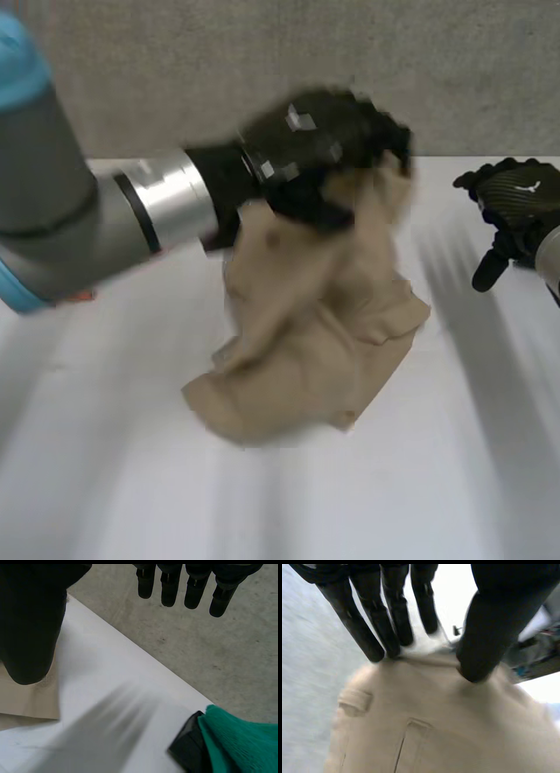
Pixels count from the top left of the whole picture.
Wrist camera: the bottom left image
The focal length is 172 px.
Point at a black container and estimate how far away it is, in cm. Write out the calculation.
Pixel: (186, 749)
Edges: (169, 747), (204, 741)
Size in pixels = sqrt((204 - 169)**2 + (747 - 741)**2) = 36 px
Actual size ~ 5.8 cm
Distance = focal length * actual size / size in pixels = 172 * 5.8 / 36 = 27.7 cm
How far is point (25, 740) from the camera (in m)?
0.200
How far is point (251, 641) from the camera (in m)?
0.525
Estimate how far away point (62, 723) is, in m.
0.242
